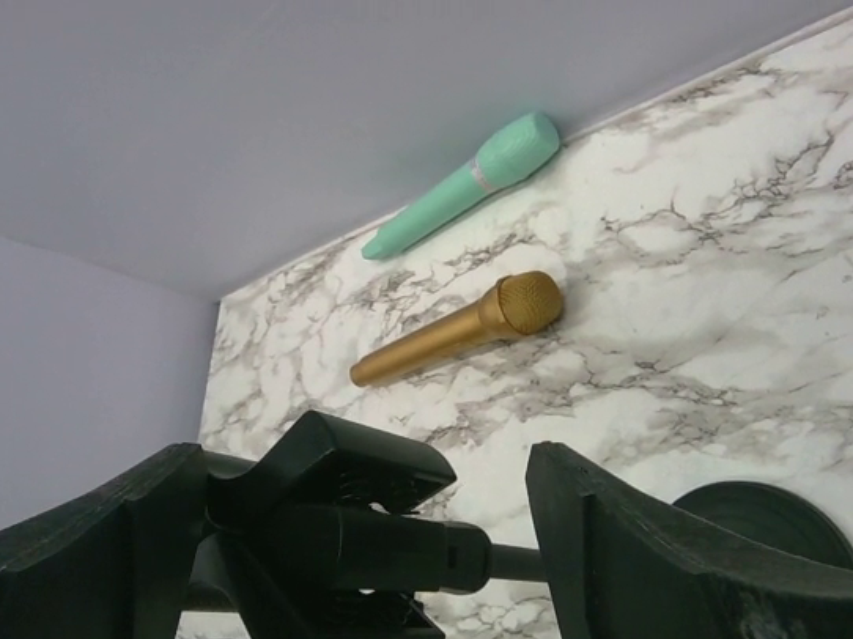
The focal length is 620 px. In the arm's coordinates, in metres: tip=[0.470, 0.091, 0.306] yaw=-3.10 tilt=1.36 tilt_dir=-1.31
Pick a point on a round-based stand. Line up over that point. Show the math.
Round-based stand: at (762, 513)
Going straight down, the gripper lands at: (369, 458)
Gap right in the picture ≈ 0.003 m
Gap up in the picture ≈ 0.018 m (measured parallel to the ground, though from here the point appears below the landing spot)
Picture right, in the arm's axes = (cos(yaw), sin(yaw)) = (cos(-3.10), sin(-3.10)) = (-0.999, -0.042)
Picture up, in the arm's axes = (-sin(yaw), cos(yaw)) = (0.042, -0.999)
Move = gap right * picture right + gap up * picture up = 0.003 * (-0.999, -0.042) + 0.018 * (0.042, -0.999) = (-0.002, -0.018) m
Goal = tip + move = (0.470, 0.091) + (-0.002, -0.018) = (0.468, 0.073) m
Length of the move = sqrt((-0.002)^2 + (-0.018)^2) = 0.018 m
Lined up already (within 0.02 m)? 0.018 < 0.02, so yes
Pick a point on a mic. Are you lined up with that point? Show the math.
Mic: at (521, 306)
Going straight down, the gripper lands at: (369, 458)
Gap right in the picture ≈ -0.116 m (measured parallel to the ground, though from here the point appears right of the landing spot)
Gap up in the picture ≈ 0.182 m
Picture right, in the arm's axes = (cos(yaw), sin(yaw)) = (cos(-3.10), sin(-3.10)) = (-0.999, -0.042)
Picture up, in the arm's axes = (-sin(yaw), cos(yaw)) = (0.042, -0.999)
Move = gap right * picture right + gap up * picture up = -0.116 * (-0.999, -0.042) + 0.182 * (0.042, -0.999) = (0.124, -0.177) m
Goal = tip + move = (0.470, 0.091) + (0.124, -0.177) = (0.594, -0.086) m
Length of the move = sqrt(0.124^2 + (-0.177)^2) = 0.216 m
Lined up (within 0.02 m)? 0.216 >= 0.02, so no
